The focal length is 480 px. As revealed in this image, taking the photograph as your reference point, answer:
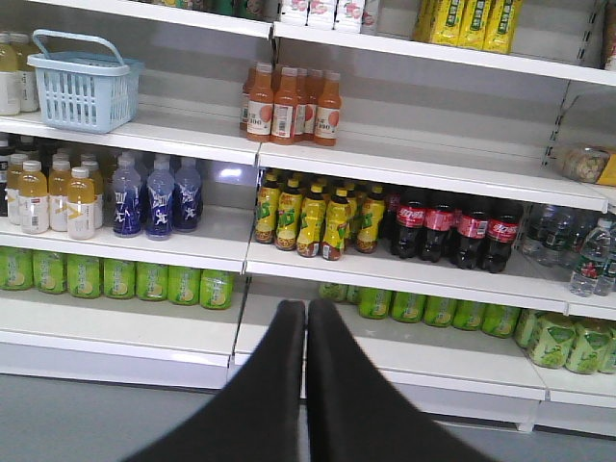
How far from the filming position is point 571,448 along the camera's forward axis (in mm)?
1389

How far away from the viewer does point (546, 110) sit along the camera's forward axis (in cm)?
147.0

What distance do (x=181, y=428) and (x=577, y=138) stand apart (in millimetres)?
1694

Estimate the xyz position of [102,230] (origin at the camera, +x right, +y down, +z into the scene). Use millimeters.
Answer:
(-556, 39, 1311)

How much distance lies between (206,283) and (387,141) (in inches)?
28.01

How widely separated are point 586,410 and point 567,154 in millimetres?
742

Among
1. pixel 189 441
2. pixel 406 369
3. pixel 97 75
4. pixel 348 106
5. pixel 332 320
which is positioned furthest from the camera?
pixel 348 106

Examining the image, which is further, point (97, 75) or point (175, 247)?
point (175, 247)

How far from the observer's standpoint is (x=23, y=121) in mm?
1123

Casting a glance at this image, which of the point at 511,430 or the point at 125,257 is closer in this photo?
the point at 125,257

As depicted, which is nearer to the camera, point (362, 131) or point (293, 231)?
point (293, 231)

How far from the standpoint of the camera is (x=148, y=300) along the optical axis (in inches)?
58.21

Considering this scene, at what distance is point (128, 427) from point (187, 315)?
0.339 m

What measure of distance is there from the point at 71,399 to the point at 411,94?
4.218 feet

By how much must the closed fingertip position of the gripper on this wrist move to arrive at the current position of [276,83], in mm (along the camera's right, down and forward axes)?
(-78, -382, 1142)

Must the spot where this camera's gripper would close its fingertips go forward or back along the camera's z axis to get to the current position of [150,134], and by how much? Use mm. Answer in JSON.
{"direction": "forward", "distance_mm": 1062}

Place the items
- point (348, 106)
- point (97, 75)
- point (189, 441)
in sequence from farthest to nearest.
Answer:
point (348, 106) > point (97, 75) > point (189, 441)

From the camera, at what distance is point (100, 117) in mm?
1097

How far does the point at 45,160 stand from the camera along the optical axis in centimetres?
129.8

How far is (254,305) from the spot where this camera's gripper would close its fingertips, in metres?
1.442

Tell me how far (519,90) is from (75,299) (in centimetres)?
146.8

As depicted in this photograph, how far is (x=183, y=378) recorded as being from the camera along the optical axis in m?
1.345

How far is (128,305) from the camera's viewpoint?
4.730 feet

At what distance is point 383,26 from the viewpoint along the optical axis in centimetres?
137.8

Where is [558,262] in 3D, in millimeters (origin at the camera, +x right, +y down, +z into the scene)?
(805, 147, 1530)

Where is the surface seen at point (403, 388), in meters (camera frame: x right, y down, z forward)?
(0.274, 0.484, 1.345)

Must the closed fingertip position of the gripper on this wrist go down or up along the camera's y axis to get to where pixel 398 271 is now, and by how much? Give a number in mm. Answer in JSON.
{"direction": "down", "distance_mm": 126}
